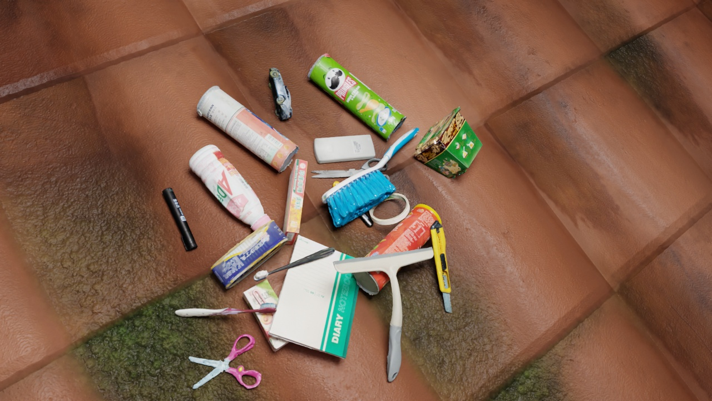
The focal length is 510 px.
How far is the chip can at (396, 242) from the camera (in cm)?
103.5
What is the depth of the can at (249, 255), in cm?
95.5
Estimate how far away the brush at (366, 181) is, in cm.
109.7
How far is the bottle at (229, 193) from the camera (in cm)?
100.9
